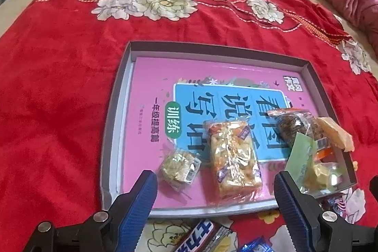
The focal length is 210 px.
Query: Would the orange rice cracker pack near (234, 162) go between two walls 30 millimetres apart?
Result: no
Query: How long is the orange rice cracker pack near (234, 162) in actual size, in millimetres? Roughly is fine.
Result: 81 millimetres
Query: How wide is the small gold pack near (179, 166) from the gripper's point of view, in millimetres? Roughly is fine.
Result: 34 millimetres
